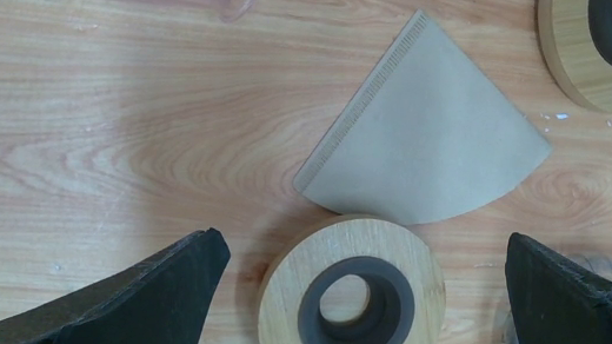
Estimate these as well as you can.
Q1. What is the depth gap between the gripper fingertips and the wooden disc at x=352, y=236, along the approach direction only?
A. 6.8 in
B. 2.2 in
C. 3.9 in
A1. B.

